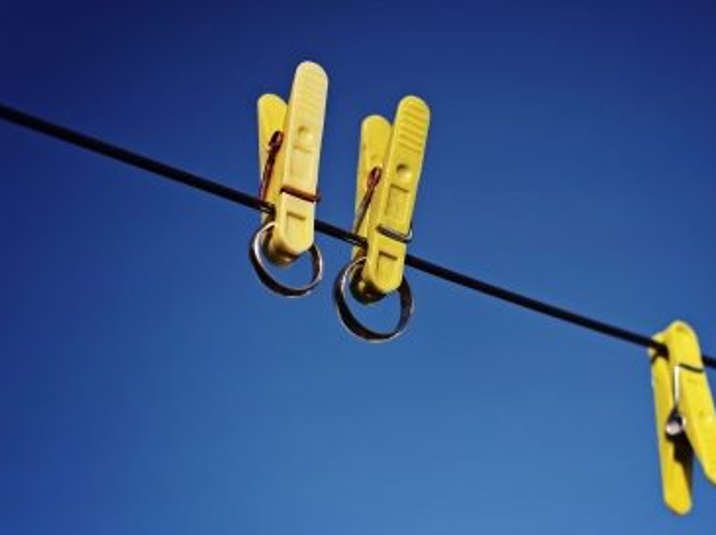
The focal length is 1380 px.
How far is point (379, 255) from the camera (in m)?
0.486
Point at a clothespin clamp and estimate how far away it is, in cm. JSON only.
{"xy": [385, 214], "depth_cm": 49.0}
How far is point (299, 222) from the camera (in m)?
0.464
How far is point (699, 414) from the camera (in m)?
0.593
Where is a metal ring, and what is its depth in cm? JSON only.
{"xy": [354, 320], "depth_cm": 48.6}
